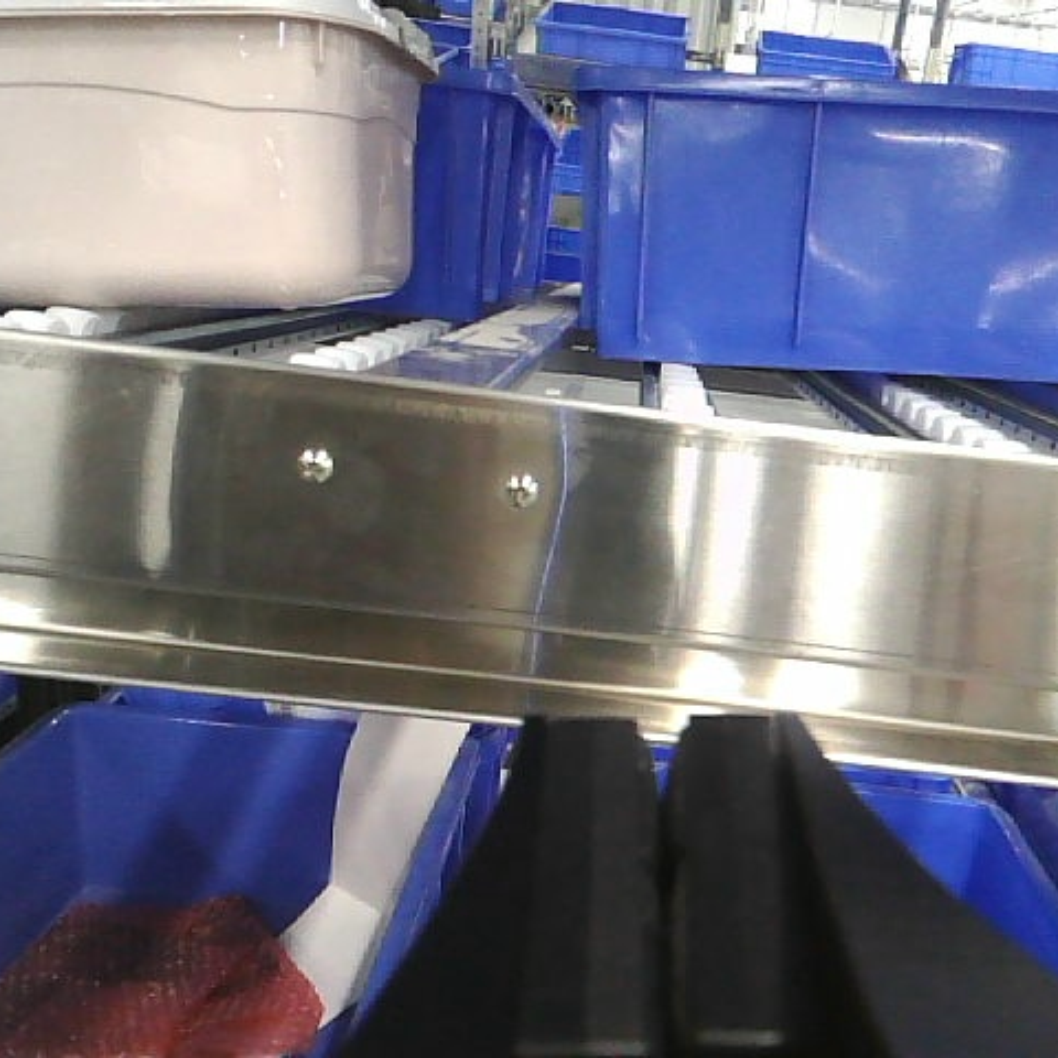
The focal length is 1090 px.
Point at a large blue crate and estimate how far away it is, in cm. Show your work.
Location: (1043, 236)
Opposite edges: (952, 373), (968, 89)
Apparent size = √((968 − 952)² + (373 − 89)²) = 284 px
Real size ≈ 16.4 cm
Depth = focal length × real size ÷ apparent size = 1090 × 16.4 ÷ 284 = 62.9 cm
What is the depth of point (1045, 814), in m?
0.990
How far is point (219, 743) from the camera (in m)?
0.895
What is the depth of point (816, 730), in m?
0.317
